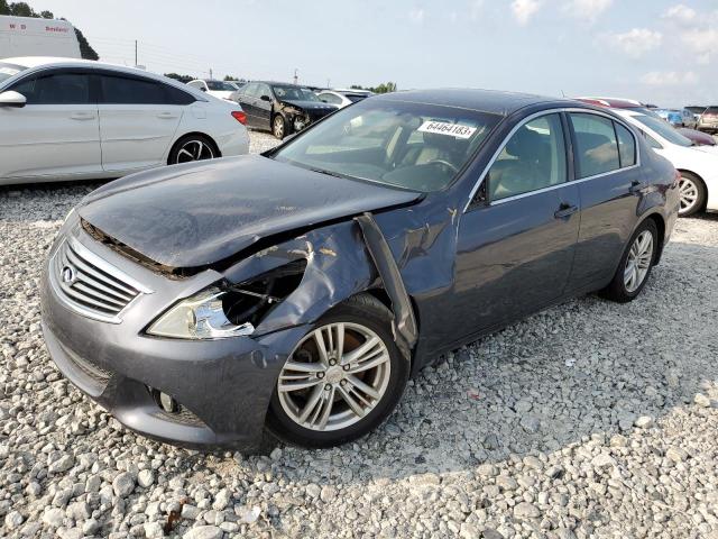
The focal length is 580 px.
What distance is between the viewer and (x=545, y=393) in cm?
332

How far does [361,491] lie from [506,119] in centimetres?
220

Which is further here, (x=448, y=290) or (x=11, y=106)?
(x=11, y=106)

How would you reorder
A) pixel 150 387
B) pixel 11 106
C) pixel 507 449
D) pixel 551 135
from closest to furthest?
pixel 150 387, pixel 507 449, pixel 551 135, pixel 11 106

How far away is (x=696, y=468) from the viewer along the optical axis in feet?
9.22

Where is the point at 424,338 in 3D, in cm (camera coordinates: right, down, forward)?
(32, 34, 283)

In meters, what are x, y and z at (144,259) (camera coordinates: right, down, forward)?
(-0.89, -0.04, 2.40)

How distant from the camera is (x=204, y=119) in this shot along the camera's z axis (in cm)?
726

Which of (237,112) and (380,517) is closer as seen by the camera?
(380,517)

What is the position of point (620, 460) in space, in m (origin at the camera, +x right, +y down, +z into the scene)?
(1.27, 0.93, 2.81)

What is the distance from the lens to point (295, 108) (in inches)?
536

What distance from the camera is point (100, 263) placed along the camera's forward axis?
7.93ft

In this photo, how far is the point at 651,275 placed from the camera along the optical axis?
18.3 ft

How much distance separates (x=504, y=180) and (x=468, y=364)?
112cm

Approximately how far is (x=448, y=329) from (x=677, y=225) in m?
6.48

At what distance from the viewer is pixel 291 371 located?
2443 mm

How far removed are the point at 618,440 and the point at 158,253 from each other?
242 centimetres

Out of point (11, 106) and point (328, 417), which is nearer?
point (328, 417)

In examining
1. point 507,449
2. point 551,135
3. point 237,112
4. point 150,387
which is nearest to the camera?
point 150,387

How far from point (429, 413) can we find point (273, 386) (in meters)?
1.05

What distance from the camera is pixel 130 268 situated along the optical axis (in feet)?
7.71

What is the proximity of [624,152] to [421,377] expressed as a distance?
8.00ft

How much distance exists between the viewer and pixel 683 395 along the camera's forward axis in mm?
3453
